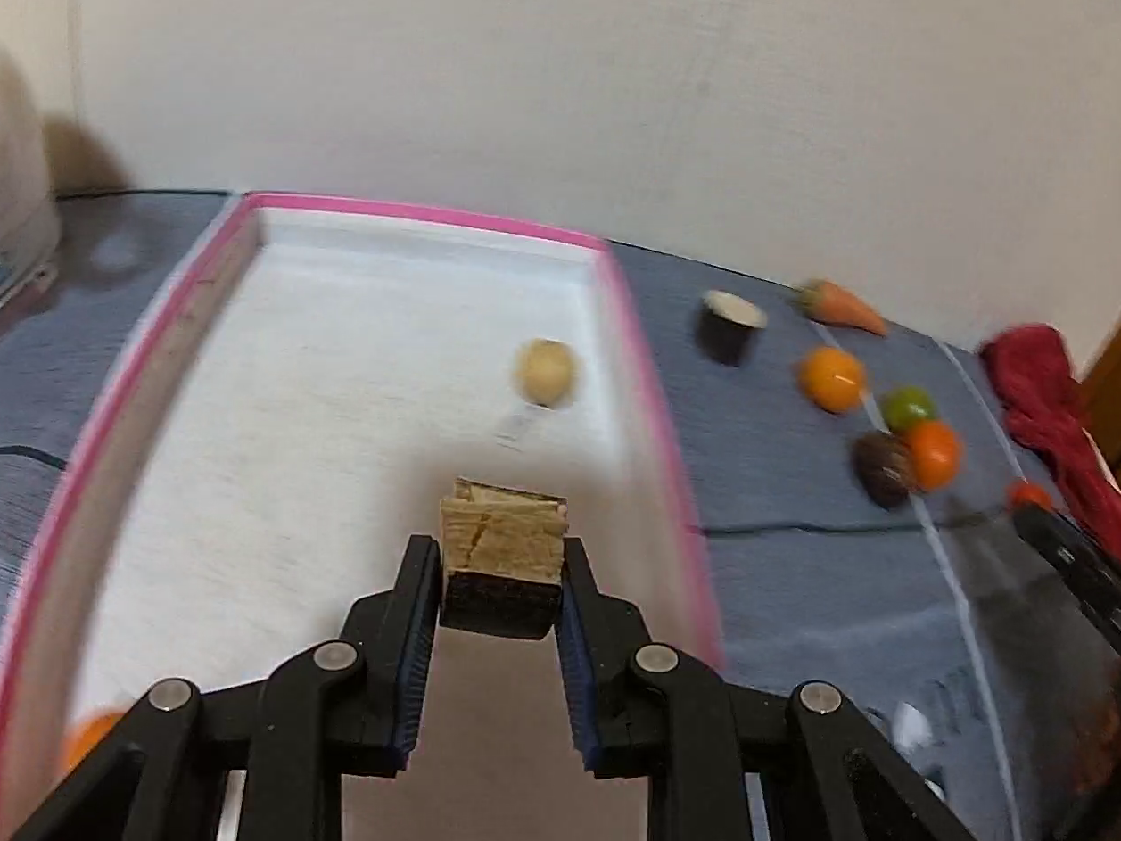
Q1. If the arms must not cross, with one working from the image's left and the other from its right, which object goes to the right arm, the small orange at x=831, y=375 or the small pale round fruit at x=543, y=363?
A1. the small orange

Q2. Does the left side of the frame lie nearer to the small orange at x=831, y=375 than the right side does?
A2. no

